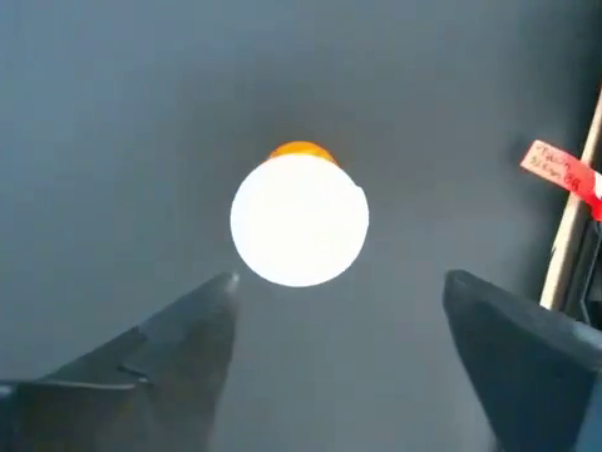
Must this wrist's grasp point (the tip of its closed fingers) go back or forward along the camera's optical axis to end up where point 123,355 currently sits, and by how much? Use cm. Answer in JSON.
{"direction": "back", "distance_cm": 4.4}

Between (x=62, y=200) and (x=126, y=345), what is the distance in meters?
0.17

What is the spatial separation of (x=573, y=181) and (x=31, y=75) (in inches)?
10.00

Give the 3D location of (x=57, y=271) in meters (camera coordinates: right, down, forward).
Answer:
(-0.132, 0.025, 0.222)

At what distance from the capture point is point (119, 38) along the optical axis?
0.18 m

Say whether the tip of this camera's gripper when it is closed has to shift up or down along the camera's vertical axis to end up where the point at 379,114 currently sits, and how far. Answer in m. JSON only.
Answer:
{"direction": "up", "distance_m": 0.071}

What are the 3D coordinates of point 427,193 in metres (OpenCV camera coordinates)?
(0.064, -0.016, 0.203)

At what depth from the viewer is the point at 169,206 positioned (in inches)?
8.18

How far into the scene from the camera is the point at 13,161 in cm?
20.1

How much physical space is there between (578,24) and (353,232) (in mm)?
143

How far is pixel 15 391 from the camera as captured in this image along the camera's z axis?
0.124 ft

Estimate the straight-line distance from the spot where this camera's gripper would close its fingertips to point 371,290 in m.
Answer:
0.12

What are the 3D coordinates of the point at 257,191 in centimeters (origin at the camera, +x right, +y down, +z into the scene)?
(-1.4, -1.2, 13.7)

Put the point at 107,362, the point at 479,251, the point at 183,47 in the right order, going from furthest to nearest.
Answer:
1. the point at 479,251
2. the point at 183,47
3. the point at 107,362

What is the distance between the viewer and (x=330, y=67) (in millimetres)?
183

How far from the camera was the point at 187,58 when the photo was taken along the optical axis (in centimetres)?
18.3

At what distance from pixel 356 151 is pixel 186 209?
90mm

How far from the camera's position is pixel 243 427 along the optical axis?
0.845ft

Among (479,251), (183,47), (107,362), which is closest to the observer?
(107,362)

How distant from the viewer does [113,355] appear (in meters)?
0.07

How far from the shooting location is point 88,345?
0.24 m

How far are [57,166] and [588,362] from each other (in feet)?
0.73

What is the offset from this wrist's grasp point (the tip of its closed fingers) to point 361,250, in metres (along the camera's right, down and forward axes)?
(0.019, -0.006, 0.106)

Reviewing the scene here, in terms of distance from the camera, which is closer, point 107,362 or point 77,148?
point 107,362

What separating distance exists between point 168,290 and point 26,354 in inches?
3.86

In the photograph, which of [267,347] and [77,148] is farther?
[267,347]
